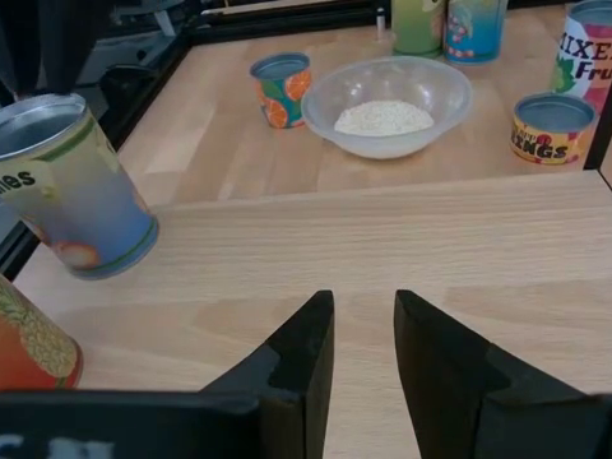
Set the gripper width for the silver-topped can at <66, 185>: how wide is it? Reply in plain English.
2.4 inches, roughly.

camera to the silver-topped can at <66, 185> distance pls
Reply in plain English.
Close to 8.4 inches.

